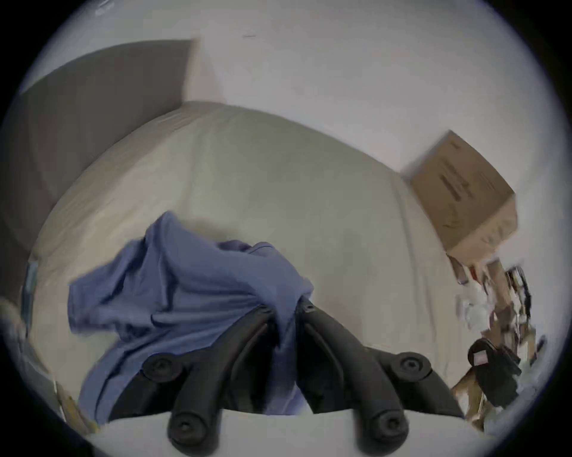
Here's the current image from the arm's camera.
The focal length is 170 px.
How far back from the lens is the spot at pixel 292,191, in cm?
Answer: Depth: 41.0 centimetres.
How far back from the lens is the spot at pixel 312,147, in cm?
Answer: Depth: 62.2 centimetres.
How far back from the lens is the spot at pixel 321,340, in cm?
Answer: Depth: 6.4 centimetres.
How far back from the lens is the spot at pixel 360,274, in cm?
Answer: Depth: 33.1 centimetres.
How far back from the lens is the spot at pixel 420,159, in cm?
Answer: Depth: 81.4 centimetres.
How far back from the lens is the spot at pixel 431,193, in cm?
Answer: Depth: 74.9 centimetres.
